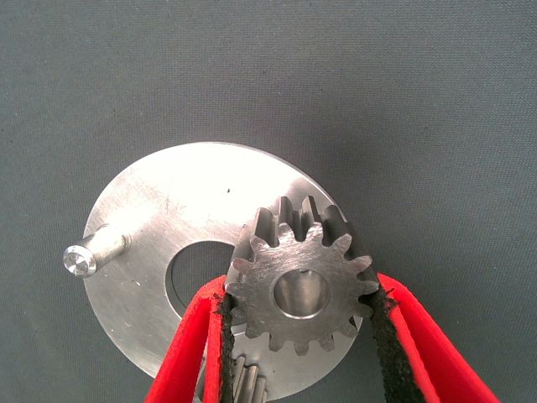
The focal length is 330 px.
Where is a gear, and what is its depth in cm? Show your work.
Pixel: (301, 290)
Edge pixels: (234, 319), (357, 239)
Apparent span = sqrt((357 - 234)**2 + (319 - 239)**2) = 147 px
True span ~ 4.0 cm
Depth = focal length * true span / apparent span = 330 * 4.0 / 147 = 9.0 cm
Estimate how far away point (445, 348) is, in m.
0.065
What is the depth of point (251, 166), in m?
0.130
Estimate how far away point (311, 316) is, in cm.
8.8
